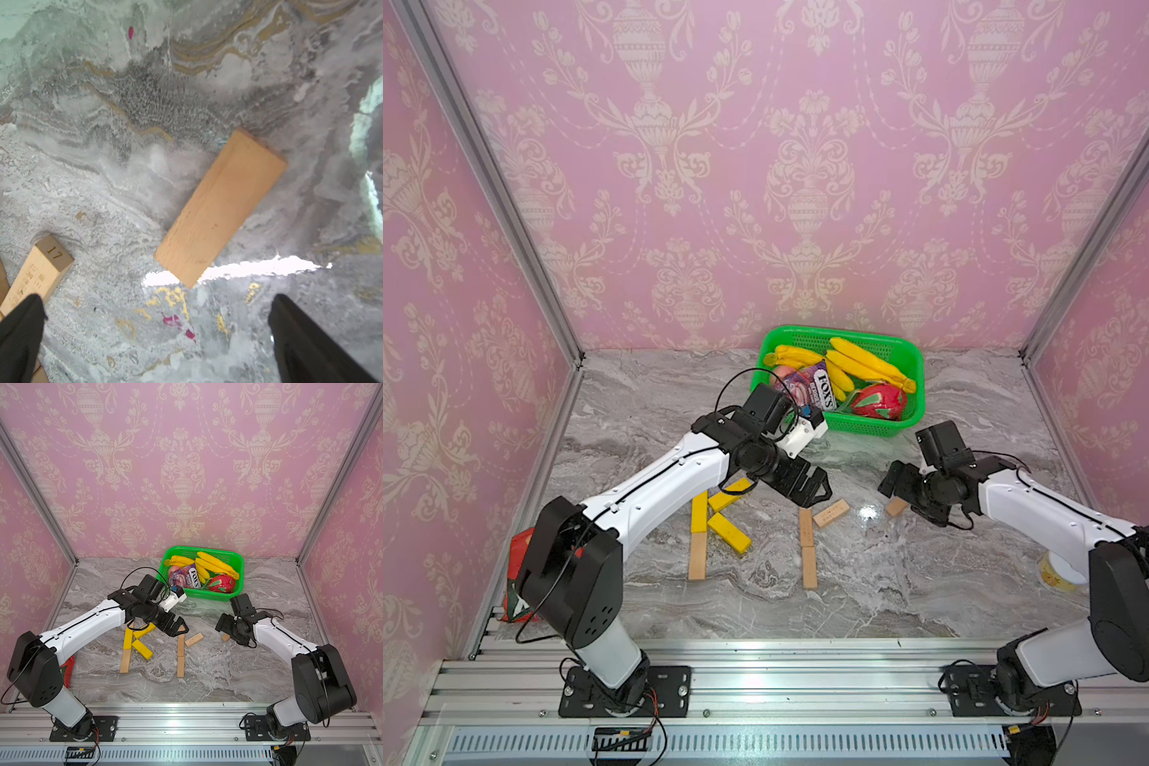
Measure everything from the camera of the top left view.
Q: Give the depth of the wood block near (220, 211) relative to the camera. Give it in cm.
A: 11.8 cm
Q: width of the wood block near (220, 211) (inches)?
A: 1.0 in
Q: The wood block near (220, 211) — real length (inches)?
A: 2.9 in
